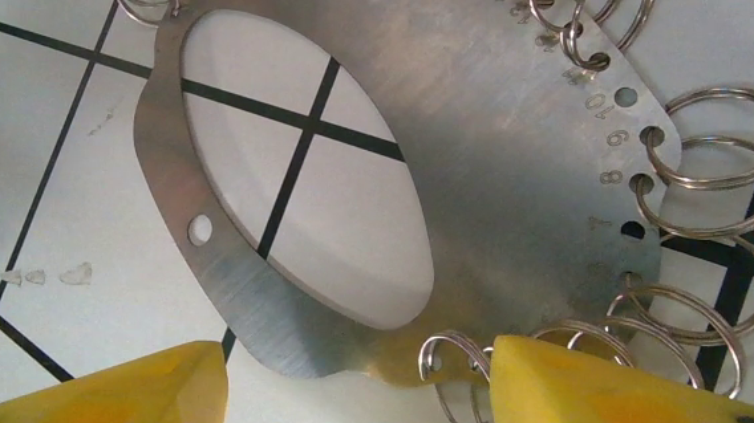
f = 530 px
The alignment correction needed for the grey metal plate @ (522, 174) in the end effector's frame is 3.7 centimetres to the right and 2.0 centimetres up.
Ignoring sideways offset, the grey metal plate is ahead of the fingertips along the gripper's axis by 3.6 centimetres.
